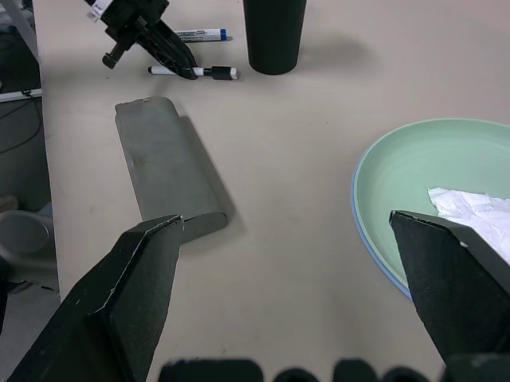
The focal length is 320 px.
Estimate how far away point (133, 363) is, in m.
0.066
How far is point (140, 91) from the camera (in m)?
0.381
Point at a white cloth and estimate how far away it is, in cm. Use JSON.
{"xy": [486, 214], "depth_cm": 23.5}
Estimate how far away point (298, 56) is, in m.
0.401
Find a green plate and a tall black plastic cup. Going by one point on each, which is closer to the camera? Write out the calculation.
Green plate: pixel (456, 154), depth: about 28.0 cm
Tall black plastic cup: pixel (273, 51), depth: about 35.6 cm
Compare the depths: 28.0 < 35.6
Answer: green plate
